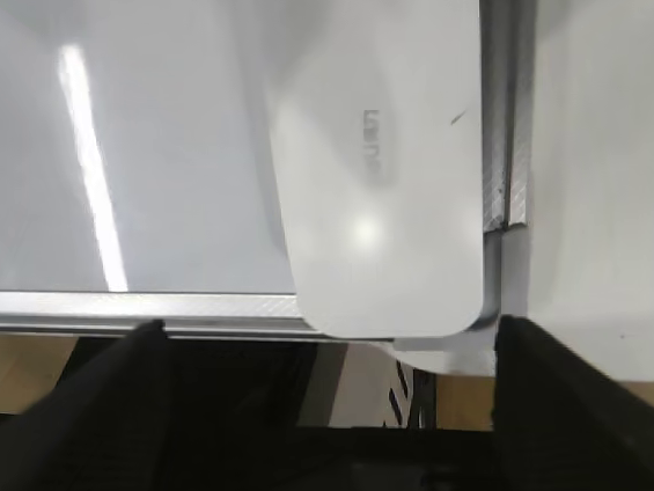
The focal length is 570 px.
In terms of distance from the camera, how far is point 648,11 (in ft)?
0.587

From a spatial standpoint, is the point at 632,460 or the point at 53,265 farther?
the point at 53,265

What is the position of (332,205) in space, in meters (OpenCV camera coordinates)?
(0.002, -0.013, 0.179)

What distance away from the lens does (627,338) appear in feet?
0.741

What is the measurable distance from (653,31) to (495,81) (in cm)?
5.1

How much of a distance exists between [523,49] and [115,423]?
16.4cm

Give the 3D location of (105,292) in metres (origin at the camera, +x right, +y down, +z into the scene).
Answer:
(-0.095, 0.020, 0.248)

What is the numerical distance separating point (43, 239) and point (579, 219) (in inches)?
8.56

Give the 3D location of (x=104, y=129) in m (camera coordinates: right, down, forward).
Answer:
(-0.086, -0.045, 0.222)

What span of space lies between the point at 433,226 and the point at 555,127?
64 millimetres

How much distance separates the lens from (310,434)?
0.939 ft

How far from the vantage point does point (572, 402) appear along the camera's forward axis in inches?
3.42

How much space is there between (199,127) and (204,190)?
24 millimetres

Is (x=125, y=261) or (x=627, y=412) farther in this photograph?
(x=125, y=261)

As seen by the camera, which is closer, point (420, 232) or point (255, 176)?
point (420, 232)

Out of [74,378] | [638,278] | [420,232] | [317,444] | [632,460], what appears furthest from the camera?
[317,444]

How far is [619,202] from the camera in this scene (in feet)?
0.671

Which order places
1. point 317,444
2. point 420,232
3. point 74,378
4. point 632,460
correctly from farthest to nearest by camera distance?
1. point 317,444
2. point 420,232
3. point 74,378
4. point 632,460

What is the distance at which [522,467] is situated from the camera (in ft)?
0.350

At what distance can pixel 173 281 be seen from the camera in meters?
0.242

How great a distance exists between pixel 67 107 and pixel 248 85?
0.241 ft

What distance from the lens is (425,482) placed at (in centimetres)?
27.1

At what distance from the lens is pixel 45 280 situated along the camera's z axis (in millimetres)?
253
